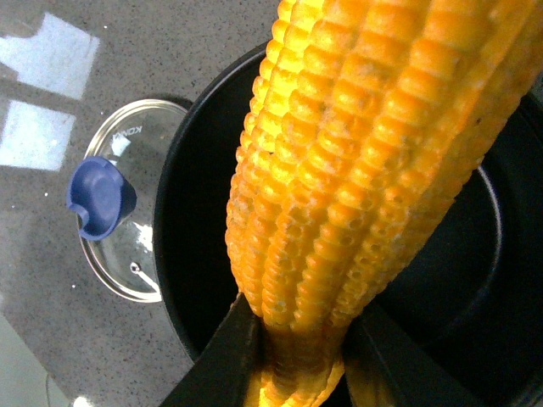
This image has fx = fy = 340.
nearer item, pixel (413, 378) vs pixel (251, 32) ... pixel (413, 378)
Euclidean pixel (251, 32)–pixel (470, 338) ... 0.25 m
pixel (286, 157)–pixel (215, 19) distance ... 0.26 m
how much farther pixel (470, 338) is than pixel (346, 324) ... 0.10 m
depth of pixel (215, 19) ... 0.27 m
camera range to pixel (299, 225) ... 0.06 m
